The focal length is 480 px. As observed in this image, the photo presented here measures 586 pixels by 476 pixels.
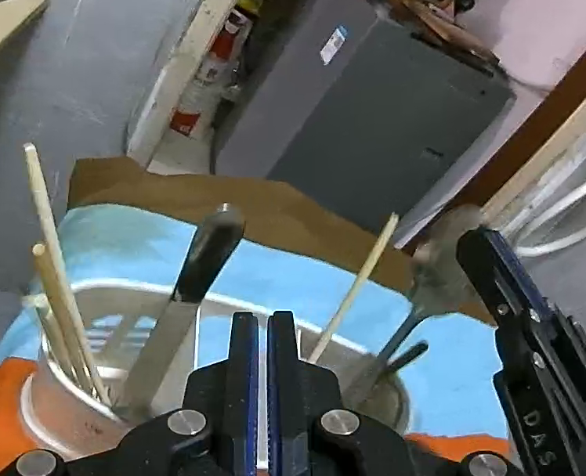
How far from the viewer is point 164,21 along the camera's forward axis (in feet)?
2.008

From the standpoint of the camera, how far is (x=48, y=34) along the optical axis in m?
0.596

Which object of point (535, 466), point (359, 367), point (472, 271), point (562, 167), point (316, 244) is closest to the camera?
point (535, 466)

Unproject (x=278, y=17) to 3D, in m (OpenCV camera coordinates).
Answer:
(-0.041, -0.736, 1.493)

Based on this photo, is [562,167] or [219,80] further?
[219,80]

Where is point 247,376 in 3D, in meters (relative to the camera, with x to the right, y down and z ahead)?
(-0.009, 0.029, 0.098)

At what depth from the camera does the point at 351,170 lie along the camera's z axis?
131.2cm

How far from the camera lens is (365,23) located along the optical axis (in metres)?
1.031

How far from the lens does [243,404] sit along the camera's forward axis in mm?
89

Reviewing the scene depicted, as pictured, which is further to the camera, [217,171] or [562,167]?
[217,171]

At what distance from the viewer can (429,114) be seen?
1208mm

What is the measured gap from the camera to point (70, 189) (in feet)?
1.329

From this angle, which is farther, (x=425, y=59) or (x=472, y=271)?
(x=425, y=59)

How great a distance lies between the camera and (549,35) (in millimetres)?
1147

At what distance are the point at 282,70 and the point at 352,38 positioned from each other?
0.333 m

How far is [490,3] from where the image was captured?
1.440 metres

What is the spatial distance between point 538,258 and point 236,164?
0.928 metres

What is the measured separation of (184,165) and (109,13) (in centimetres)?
110.9

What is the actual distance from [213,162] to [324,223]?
1.235 metres

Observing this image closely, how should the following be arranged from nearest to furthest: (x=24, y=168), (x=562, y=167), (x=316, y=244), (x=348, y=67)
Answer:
1. (x=316, y=244)
2. (x=24, y=168)
3. (x=562, y=167)
4. (x=348, y=67)

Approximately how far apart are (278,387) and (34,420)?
0.210 metres

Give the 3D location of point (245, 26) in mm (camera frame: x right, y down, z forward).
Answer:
(-163, -760, 1609)

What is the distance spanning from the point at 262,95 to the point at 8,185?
2.816 feet
